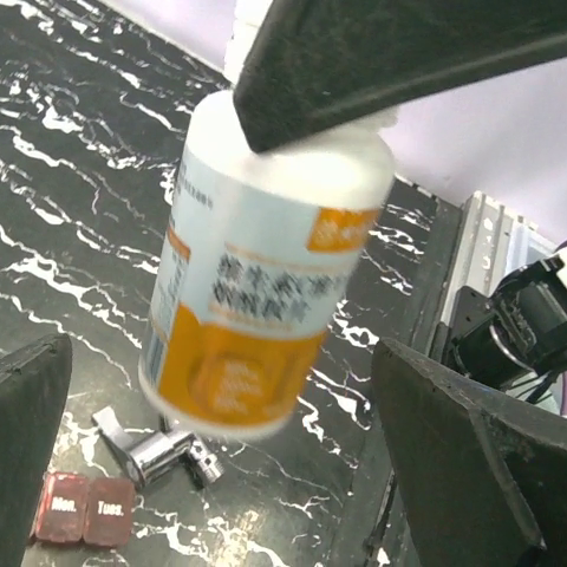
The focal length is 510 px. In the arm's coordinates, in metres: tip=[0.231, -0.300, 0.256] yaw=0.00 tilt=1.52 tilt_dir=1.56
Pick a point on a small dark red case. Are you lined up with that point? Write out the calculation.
Small dark red case: pixel (83, 512)
Spot straight below the gripper: (218, 348)
Gap right in the picture: about -0.017 m
Gap up in the picture: about 0.002 m
Picture right, in the arm's axes = (cos(yaw), sin(yaw)) = (cos(0.00), sin(0.00)) = (1.000, 0.000)
Picture up, in the arm's axes = (-sin(yaw), cos(yaw)) = (0.000, 1.000)
Move = gap right * picture right + gap up * picture up = -0.017 * (1.000, 0.000) + 0.002 * (0.000, 1.000) = (-0.017, 0.002) m
Goal = tip + move = (0.231, -0.300) + (-0.017, 0.002) = (0.214, -0.298) m
Length of the move = sqrt((-0.017)^2 + 0.002^2) = 0.017 m
Lined up (within 0.02 m)? 0.017 < 0.02, so yes
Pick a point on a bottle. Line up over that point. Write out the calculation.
Bottle: pixel (256, 297)
Spot straight below the gripper: (218, 348)
Gap right in the picture: about -0.005 m, ignoring height (the point only appears right of the landing spot because of the viewpoint)
Gap up in the picture: about -0.011 m, ignoring height (the point only appears above the landing spot because of the viewpoint)
Picture right, in the arm's axes = (cos(yaw), sin(yaw)) = (cos(0.00), sin(0.00)) = (1.000, 0.000)
Picture up, in the arm's axes = (-sin(yaw), cos(yaw)) = (0.000, 1.000)
Move = gap right * picture right + gap up * picture up = -0.005 * (1.000, 0.000) + (-0.011) * (0.000, 1.000) = (-0.005, -0.011) m
Goal = tip + move = (0.231, -0.300) + (-0.005, -0.011) = (0.226, -0.311) m
Length of the move = sqrt((-0.005)^2 + (-0.011)^2) = 0.012 m
Lined up before moving (within 0.02 m)? 0.012 < 0.02, so yes
